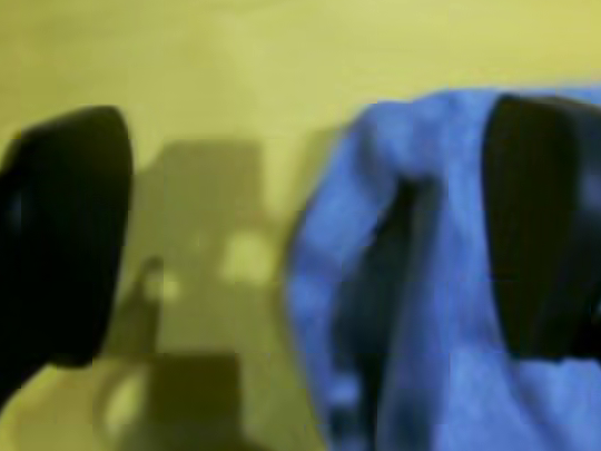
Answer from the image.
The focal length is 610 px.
1. From the camera, how far is the point at <304, 75>? Answer in inches. No need to be exact.
11 inches
2. How much distance separates the camera from the point at <207, 245>? Answer in inches. No need to be exact.
11 inches
3. Could you tell me how far apart the point at <304, 75> and the point at <88, 432> really are? Answer in inches. No need to be exact.
7 inches
4. Distance of the point at <525, 8> from the lens? Answer in inches. No need to be exact.
11 inches
5. Give me the depth of the point at <453, 11>. Answer in inches. No need to be exact.
11 inches
